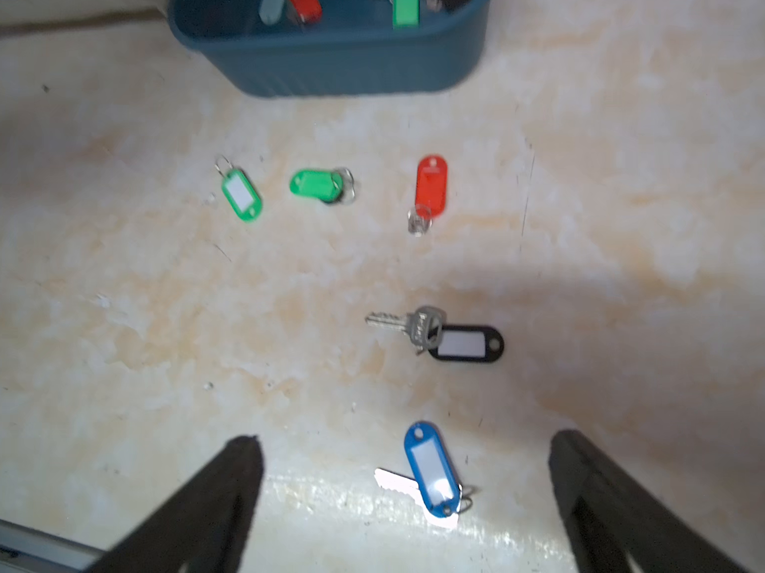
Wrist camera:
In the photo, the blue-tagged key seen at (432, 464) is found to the right of the gripper.
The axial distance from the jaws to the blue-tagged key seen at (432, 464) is 7 centimeters.
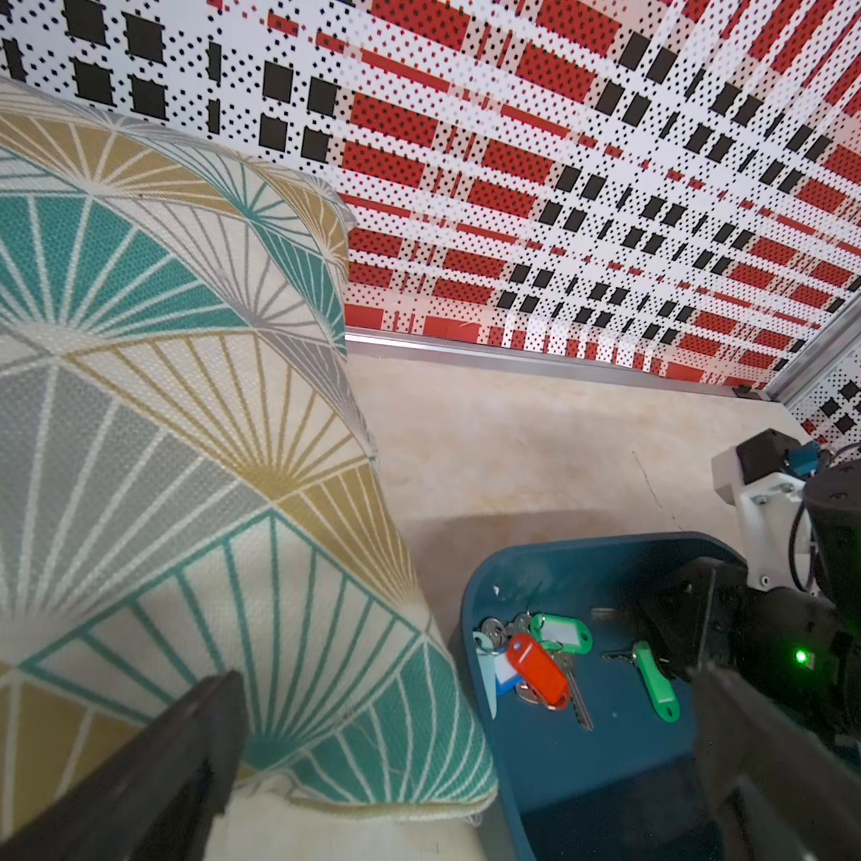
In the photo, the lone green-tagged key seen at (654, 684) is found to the right of the gripper.
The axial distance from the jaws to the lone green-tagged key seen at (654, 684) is 16 centimeters.
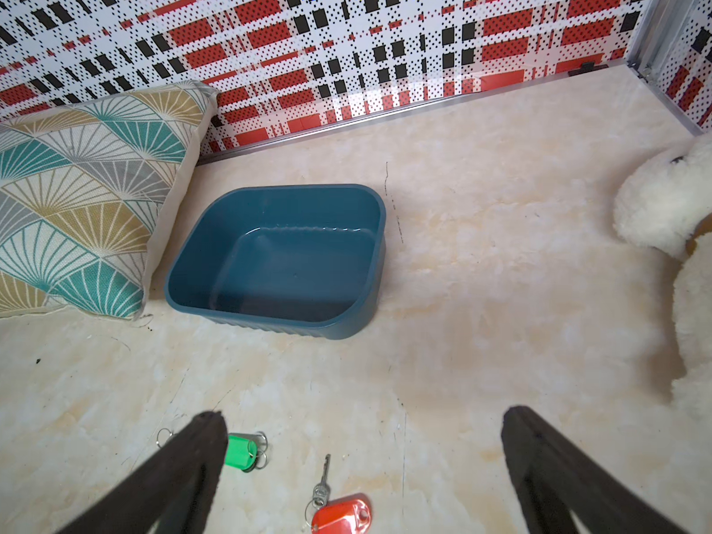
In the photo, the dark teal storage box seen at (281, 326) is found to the left of the gripper.
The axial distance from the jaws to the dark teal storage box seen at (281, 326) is 16 centimeters.
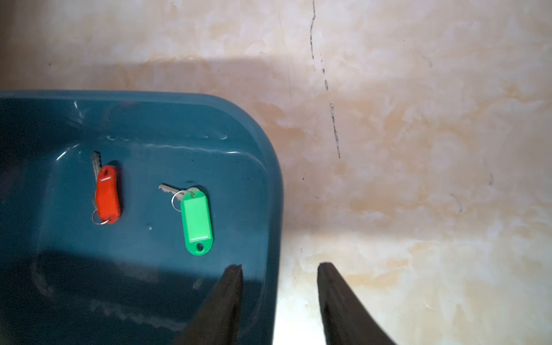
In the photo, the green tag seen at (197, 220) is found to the left of the gripper.
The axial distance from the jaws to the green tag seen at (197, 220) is 6 centimeters.
